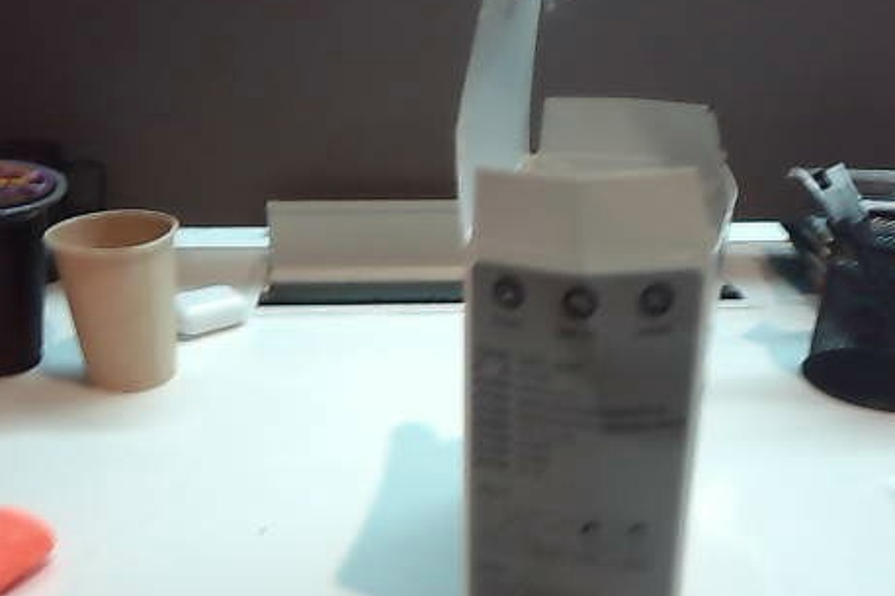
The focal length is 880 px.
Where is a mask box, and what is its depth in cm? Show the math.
Position in the image: (591, 403)
Edges: (466, 283), (708, 314)
Size in the image = √((708 - 466)² + (314 - 283)²) = 244 px
Physical size ≈ 7.5 cm
Depth = focal length · physical size / size in the image = 880 · 7.5 / 244 = 27.0 cm
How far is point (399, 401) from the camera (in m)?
0.530
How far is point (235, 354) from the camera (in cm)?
58.8
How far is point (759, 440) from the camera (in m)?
0.492
